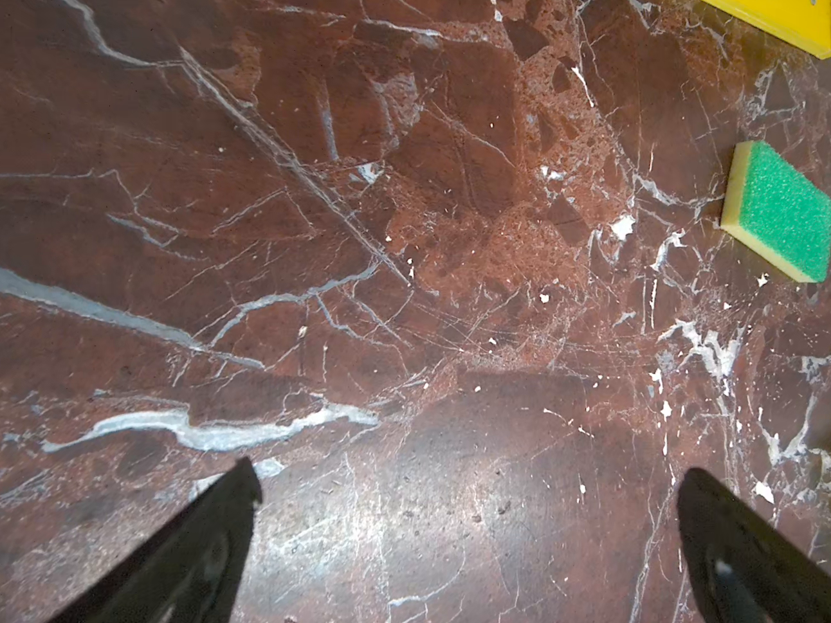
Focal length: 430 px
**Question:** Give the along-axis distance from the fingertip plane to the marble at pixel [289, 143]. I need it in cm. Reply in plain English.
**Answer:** The forward distance from the fingertips along the gripper's pointing direction to the marble at pixel [289, 143] is 13.8 cm.

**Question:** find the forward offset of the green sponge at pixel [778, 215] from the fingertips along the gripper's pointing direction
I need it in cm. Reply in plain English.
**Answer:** Along the gripper's pointing direction, the green sponge at pixel [778, 215] lies ahead of the fingertips by 24.8 cm.

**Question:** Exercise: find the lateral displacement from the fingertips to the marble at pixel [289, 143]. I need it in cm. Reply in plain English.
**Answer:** The left/right gap between the gripper fingers and the marble at pixel [289, 143] measures 8.1 cm to the left.

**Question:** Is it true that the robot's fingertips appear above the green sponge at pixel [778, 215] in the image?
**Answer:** No.

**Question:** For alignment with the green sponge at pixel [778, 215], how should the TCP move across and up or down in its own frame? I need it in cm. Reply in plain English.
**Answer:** The sideways and vertical offset from the gripper's axis to the green sponge at pixel [778, 215] is 24.5 cm to the right and 4.3 cm down.

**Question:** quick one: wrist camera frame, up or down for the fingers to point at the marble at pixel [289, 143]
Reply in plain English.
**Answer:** Seen from the hand camera, aiming at the marble at pixel [289, 143] calls for a shift up.

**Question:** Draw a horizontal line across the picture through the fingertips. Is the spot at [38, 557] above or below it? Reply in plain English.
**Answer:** The spot at [38, 557] appears below the fingertips in the picture.

